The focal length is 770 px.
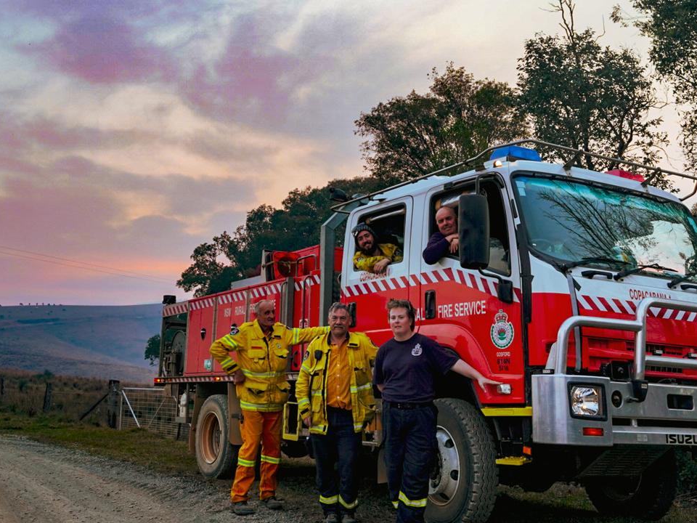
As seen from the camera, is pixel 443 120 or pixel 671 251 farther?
pixel 443 120

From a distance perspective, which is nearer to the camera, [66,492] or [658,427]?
[658,427]

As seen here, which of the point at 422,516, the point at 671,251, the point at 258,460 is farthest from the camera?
the point at 258,460

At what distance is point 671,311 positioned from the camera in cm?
649

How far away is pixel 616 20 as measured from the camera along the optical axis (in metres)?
21.3

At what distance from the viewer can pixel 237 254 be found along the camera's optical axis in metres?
50.2

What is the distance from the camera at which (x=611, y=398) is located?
229 inches

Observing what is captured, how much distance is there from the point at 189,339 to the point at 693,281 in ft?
25.3

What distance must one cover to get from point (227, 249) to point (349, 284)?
142ft

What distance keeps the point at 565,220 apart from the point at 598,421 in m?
1.81

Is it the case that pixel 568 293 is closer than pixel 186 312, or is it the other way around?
pixel 568 293

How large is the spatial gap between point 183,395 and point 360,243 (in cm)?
511

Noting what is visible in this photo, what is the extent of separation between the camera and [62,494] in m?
8.70

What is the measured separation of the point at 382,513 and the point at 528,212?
3544 mm

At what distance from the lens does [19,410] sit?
80.7ft

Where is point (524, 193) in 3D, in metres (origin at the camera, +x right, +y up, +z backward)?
(1.51, 0.58, -6.65)

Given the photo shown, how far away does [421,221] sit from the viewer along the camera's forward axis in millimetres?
7474

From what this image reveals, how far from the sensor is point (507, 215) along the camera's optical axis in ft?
21.7

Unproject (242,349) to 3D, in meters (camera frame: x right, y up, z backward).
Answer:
(-1.14, -0.95, -8.24)

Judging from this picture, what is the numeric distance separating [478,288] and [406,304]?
0.69 meters

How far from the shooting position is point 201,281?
163ft

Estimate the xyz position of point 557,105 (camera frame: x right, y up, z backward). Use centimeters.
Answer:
(596, 444, -2212)

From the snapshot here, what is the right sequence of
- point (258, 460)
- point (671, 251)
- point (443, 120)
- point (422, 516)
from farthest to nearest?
1. point (443, 120)
2. point (258, 460)
3. point (671, 251)
4. point (422, 516)
